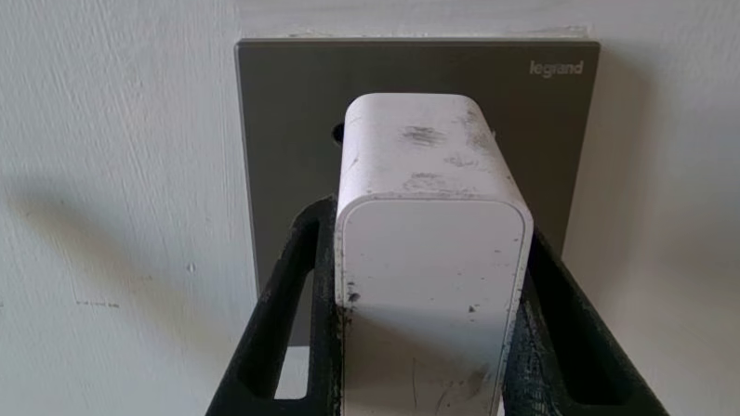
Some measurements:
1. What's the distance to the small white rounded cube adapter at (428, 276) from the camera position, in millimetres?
97 mm
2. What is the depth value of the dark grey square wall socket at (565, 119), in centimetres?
15.4 cm
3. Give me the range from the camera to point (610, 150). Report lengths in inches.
6.6 in
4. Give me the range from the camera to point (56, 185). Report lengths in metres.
0.167 m
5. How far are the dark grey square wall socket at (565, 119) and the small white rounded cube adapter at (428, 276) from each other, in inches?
3.0 in
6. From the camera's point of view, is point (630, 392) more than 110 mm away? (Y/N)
N
